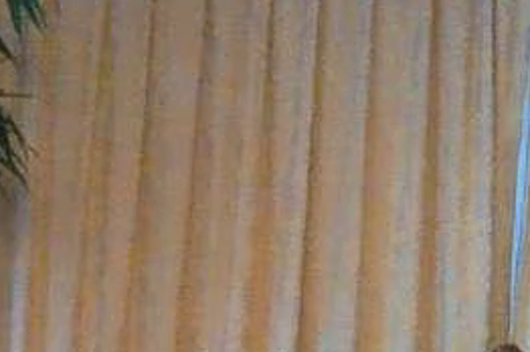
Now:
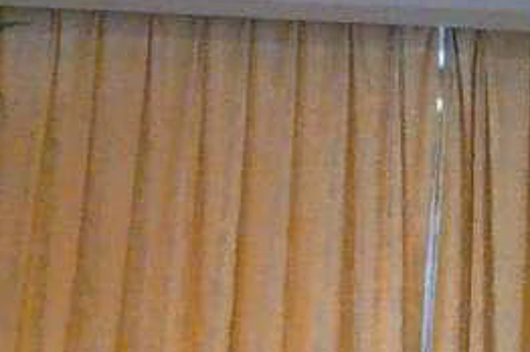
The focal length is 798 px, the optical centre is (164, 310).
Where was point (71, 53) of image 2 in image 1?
out of view
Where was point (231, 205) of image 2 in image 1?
[304, 103]
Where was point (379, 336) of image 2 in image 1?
[466, 241]
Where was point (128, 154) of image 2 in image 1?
[191, 52]
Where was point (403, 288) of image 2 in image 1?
[493, 187]
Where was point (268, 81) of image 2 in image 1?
out of view
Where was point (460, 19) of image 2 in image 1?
out of view
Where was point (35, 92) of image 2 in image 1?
out of view
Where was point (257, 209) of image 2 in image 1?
[332, 106]
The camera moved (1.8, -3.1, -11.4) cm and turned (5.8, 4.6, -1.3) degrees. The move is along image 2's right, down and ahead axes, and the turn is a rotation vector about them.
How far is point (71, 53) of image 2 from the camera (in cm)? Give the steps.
Match in image 1: out of view, so can't triangulate
Depth by eye ≈ 273.7 cm
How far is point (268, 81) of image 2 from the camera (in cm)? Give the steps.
Match in image 1: out of view, so can't triangulate
Depth by eye ≈ 269.5 cm
